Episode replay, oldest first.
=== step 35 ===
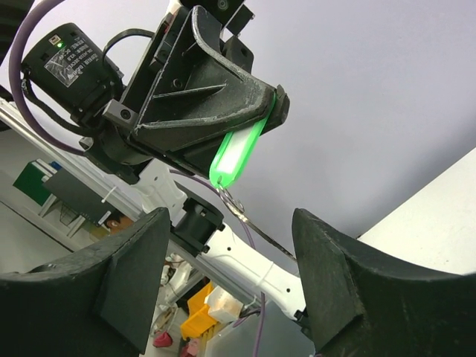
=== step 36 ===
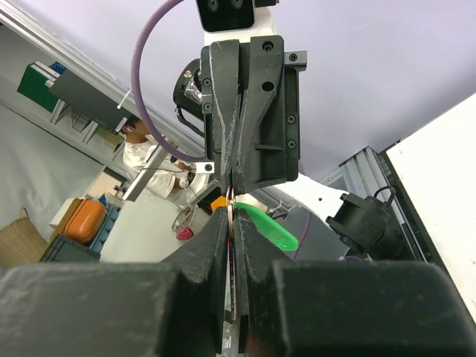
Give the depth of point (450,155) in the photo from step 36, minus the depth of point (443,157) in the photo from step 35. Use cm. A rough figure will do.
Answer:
-14cm
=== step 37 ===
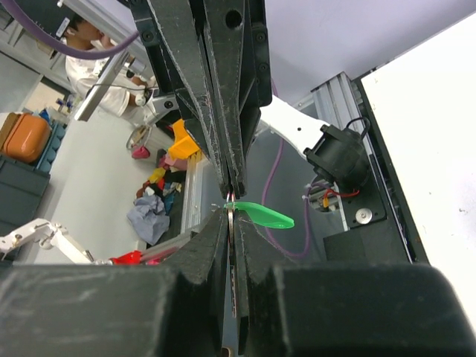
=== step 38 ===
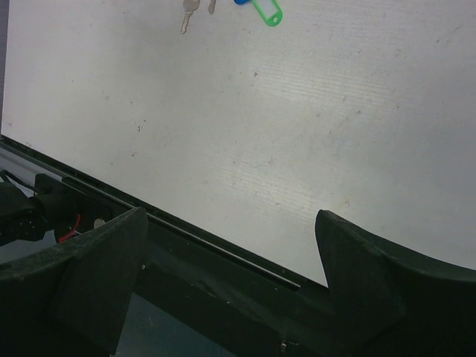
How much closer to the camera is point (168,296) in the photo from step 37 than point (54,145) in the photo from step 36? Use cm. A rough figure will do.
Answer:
274cm
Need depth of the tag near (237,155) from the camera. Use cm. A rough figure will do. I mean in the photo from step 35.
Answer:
roughly 12cm
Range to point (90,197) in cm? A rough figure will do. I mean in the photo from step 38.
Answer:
roughly 50cm
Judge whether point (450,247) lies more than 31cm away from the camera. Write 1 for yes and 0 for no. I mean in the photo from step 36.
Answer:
1
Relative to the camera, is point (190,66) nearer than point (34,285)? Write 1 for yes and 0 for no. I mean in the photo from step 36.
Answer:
0
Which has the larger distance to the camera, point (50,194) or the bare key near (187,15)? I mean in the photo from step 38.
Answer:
point (50,194)
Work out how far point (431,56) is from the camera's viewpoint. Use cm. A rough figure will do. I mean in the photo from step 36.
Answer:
roughly 59cm
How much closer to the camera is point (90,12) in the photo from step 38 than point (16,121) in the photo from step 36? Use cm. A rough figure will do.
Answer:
220cm
